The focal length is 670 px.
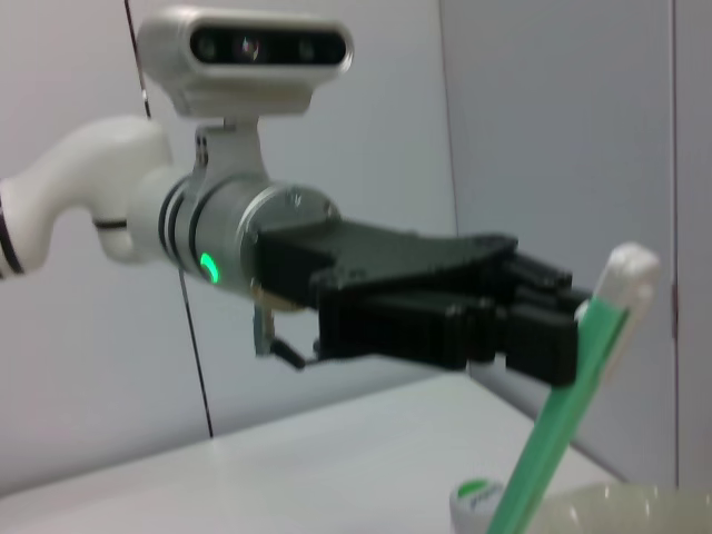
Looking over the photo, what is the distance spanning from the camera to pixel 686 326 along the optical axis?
21.23 inches

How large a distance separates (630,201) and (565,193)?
9.3 cm

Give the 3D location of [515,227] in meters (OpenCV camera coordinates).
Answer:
(0.173, -0.047, 0.766)

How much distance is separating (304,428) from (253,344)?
126 millimetres

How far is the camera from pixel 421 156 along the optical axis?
88.6cm

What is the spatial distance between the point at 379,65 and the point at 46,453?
0.616 metres

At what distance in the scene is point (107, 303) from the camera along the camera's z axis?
2.606 ft

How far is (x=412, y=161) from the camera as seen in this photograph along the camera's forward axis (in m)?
0.883

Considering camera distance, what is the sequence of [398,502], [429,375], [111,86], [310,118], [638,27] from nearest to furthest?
[638,27] → [398,502] → [111,86] → [310,118] → [429,375]

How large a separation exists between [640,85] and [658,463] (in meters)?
0.328

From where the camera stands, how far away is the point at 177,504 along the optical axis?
2.310 feet

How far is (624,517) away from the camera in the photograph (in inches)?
21.17

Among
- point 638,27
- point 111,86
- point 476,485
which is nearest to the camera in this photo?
point 476,485

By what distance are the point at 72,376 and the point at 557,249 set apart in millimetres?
569

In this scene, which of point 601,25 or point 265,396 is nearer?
point 601,25

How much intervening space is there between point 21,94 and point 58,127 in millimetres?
47

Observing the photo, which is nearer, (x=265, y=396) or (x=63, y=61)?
(x=63, y=61)

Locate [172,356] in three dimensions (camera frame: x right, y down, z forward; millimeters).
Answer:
(-235, 108, 835)

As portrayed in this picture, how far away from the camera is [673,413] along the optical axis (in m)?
0.572

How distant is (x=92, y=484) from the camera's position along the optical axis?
764 millimetres

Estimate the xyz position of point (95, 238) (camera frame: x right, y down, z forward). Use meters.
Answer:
(-0.307, -0.035, 0.777)

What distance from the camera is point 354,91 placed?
2.746 feet
